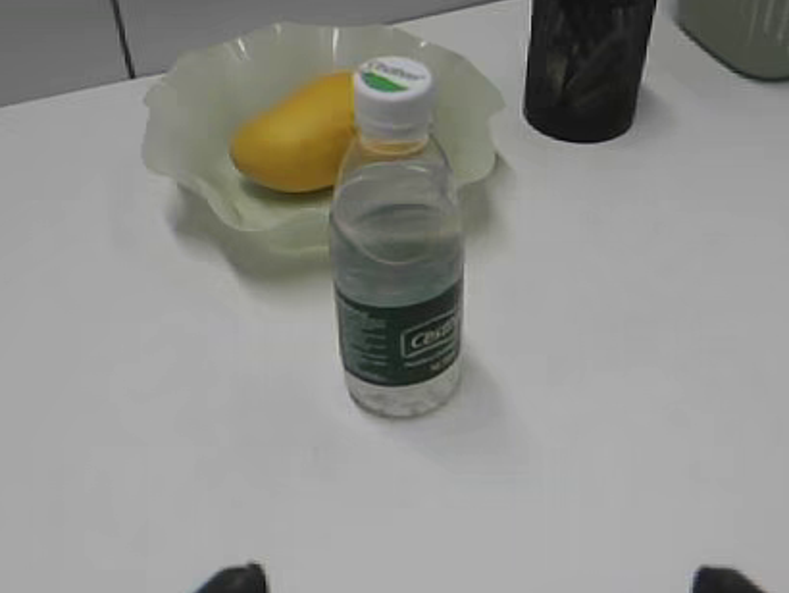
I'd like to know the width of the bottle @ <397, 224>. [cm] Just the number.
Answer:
5.3
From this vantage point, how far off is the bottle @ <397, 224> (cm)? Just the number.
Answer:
37.2
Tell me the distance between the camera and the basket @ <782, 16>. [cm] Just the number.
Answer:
62.2
